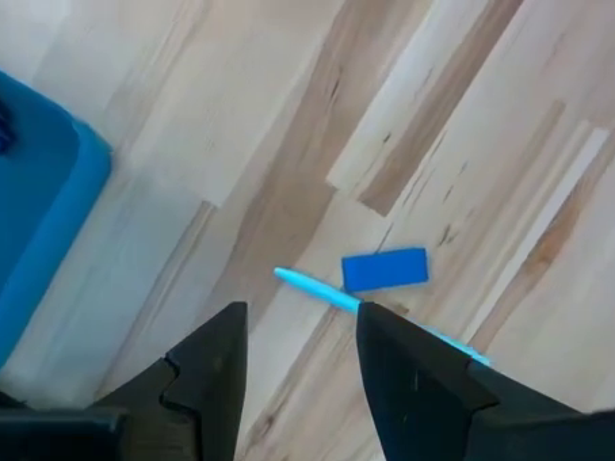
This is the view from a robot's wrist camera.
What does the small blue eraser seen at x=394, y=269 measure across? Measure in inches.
0.8 inches

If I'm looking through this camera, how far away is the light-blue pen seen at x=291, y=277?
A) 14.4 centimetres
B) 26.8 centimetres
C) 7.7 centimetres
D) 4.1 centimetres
B

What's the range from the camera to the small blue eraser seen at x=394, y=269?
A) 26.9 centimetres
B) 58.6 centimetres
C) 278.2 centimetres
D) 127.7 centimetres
A

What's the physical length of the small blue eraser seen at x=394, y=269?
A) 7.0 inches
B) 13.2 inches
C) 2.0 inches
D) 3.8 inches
C

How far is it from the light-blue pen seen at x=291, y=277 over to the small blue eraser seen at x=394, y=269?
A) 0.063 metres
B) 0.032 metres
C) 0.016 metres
A

